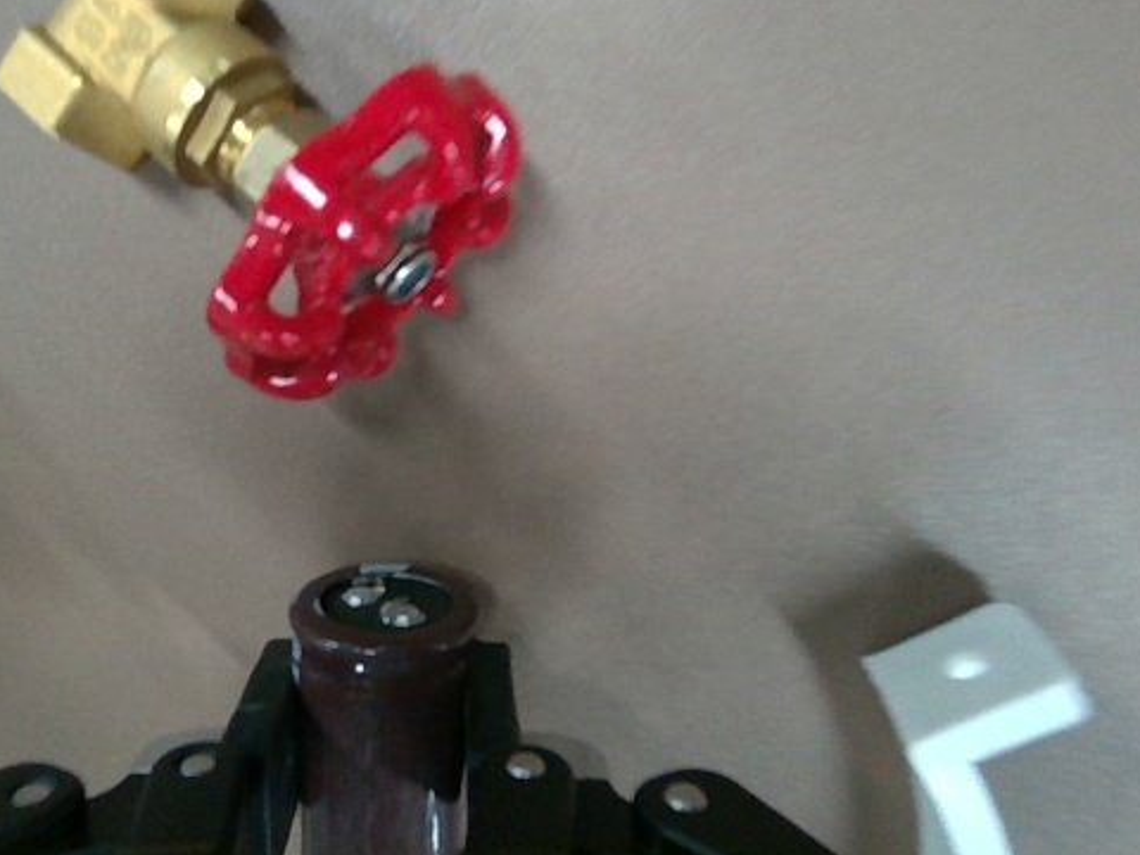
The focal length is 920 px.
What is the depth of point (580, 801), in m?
0.12
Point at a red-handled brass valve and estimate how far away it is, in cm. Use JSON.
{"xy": [146, 67], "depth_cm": 12.7}
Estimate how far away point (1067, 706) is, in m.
0.13
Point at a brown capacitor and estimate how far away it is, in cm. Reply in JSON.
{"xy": [383, 630], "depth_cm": 14.1}
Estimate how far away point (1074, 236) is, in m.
0.14
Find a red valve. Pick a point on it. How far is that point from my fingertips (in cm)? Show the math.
Where the fingertips would meet: at (384, 728), depth ≈ 16.4 cm
Red valve: at (369, 241), depth ≈ 10.8 cm
Ahead = object depth - fingertip depth = 10.8 - 16.4 = -5.6 cm
Right of the fingertips ≈ 0.2 cm
Down from the fingertips ≈ -7.9 cm
Distance = sqrt(ahead^2 + right^2 + down^2) = sqrt((-5.6)^2 + 0.2^2 + (-7.9)^2) = 9.7 cm
